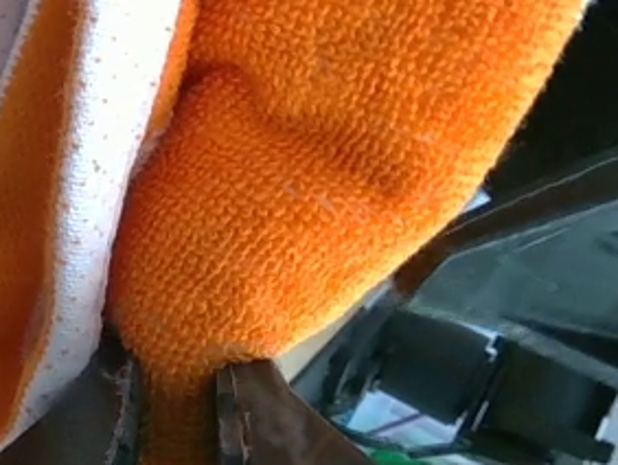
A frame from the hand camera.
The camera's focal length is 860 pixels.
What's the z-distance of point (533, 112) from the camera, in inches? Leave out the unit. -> 8.7
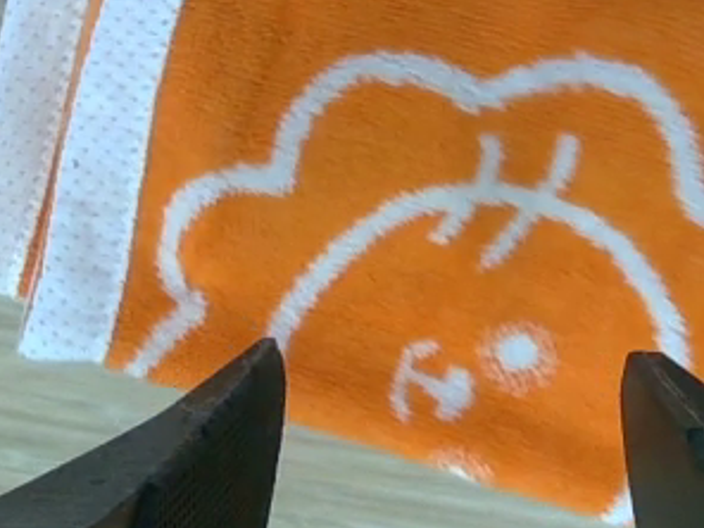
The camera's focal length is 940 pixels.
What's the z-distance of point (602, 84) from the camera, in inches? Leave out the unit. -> 7.2
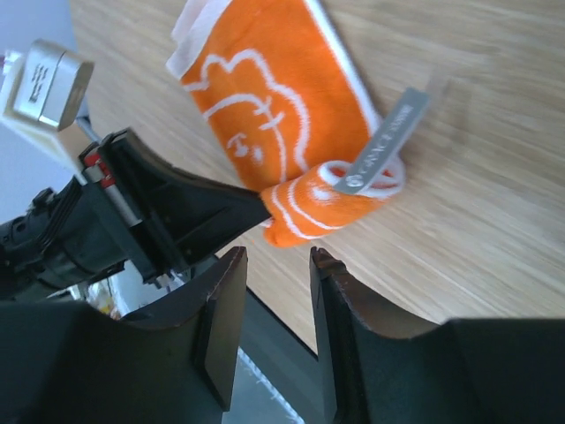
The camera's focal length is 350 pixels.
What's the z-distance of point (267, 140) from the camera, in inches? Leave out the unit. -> 10.1
